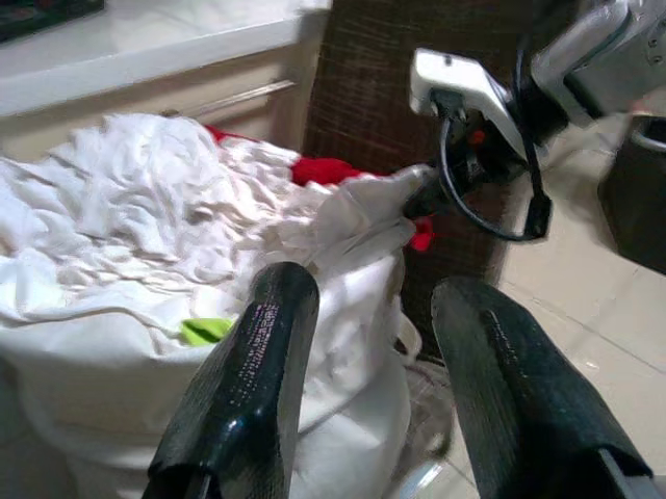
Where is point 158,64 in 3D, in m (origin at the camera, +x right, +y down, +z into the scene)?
(-0.229, -0.238, 0.543)

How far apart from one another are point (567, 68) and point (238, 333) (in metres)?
0.274

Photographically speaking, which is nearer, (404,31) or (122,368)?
(122,368)

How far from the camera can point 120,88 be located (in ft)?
1.723

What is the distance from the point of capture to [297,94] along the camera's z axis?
68.4cm

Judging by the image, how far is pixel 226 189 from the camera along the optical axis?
0.438m

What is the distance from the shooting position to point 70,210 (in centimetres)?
35.4

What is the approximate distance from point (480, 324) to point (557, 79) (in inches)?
9.84

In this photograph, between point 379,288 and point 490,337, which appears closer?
point 490,337

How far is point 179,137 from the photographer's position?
437mm

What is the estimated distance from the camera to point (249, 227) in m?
0.429

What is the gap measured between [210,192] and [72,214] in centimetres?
12.2

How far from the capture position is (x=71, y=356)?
266 mm

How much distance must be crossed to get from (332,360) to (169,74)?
44.7 centimetres

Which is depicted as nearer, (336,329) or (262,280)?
(262,280)

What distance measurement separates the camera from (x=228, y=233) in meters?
0.415

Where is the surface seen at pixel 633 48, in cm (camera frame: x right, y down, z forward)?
(16.6, -11.2, 23.5)

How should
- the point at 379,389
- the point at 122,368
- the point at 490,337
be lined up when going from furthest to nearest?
the point at 379,389, the point at 122,368, the point at 490,337

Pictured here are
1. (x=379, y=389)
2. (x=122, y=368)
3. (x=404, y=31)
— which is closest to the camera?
(x=122, y=368)

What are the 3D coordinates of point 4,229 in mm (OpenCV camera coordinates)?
(-250, -15, 317)

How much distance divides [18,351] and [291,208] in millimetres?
258

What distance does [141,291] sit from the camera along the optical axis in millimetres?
322

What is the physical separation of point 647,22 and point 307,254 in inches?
10.77
